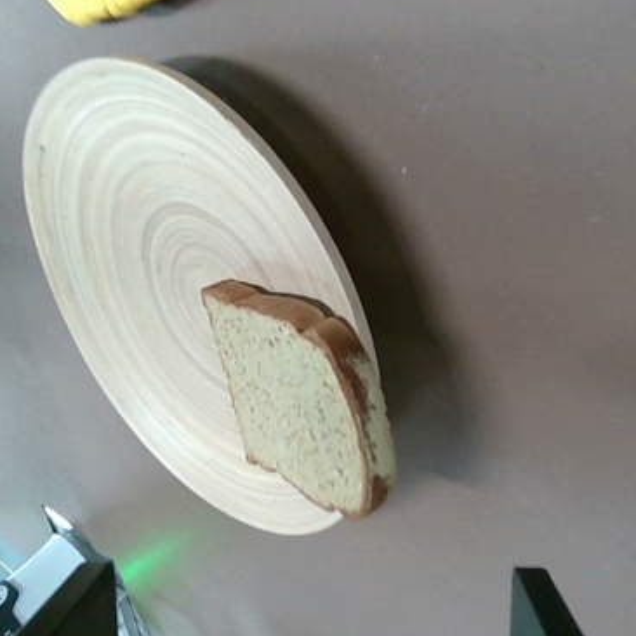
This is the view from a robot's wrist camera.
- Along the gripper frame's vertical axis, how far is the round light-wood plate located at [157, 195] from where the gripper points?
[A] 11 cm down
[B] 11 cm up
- B
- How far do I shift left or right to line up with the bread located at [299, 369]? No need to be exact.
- 2 cm to the left
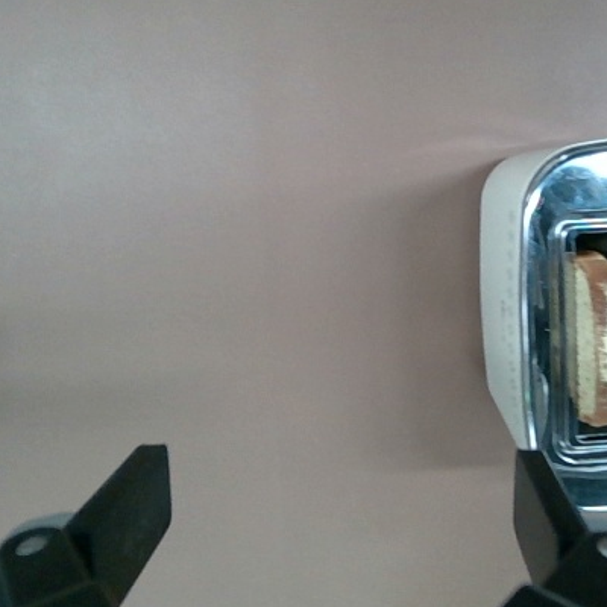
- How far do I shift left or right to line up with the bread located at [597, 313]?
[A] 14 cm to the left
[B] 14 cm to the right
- B
